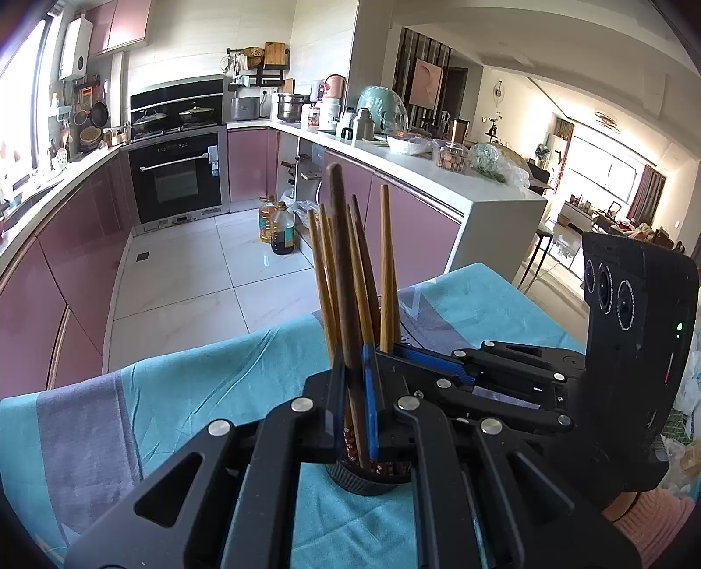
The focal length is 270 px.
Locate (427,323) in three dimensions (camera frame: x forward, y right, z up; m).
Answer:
(0.360, 0.103, -0.055)

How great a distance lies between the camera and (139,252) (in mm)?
1556

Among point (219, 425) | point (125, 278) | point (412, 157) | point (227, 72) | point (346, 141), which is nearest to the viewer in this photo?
point (219, 425)

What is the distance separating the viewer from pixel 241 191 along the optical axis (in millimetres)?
2079

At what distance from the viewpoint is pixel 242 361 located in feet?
0.884

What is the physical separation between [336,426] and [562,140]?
7159 millimetres

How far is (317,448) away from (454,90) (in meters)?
4.572

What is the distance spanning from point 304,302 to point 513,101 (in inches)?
202.76

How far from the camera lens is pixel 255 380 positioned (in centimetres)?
25.9

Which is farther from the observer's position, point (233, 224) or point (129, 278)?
point (233, 224)

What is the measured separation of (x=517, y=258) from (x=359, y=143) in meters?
0.825

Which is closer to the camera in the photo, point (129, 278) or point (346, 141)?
point (346, 141)

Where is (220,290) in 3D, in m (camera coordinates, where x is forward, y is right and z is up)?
(1.401, -0.749, -0.044)

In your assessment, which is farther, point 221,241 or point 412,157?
point 221,241

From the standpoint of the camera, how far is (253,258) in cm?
167.8

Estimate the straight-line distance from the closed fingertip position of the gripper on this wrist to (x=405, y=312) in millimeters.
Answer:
248

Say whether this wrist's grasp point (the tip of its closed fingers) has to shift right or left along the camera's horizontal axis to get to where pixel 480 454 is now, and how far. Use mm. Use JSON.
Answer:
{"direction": "right", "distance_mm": 36}

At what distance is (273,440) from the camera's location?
0.061m

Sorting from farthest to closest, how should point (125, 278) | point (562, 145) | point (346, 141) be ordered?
1. point (562, 145)
2. point (125, 278)
3. point (346, 141)

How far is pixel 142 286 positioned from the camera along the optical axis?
4.300 feet

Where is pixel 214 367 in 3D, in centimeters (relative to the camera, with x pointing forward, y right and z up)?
(25.4, -15.0, -9.2)

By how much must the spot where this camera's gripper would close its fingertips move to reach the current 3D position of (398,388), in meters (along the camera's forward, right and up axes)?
(-0.038, 0.017, -0.003)

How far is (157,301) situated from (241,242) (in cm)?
76.2

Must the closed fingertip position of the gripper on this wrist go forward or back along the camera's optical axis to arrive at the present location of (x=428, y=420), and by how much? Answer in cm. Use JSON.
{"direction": "back", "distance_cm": 6.1}

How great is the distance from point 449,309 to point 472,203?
341mm

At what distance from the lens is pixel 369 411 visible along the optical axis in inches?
3.09

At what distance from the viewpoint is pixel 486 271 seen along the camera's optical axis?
1.604ft
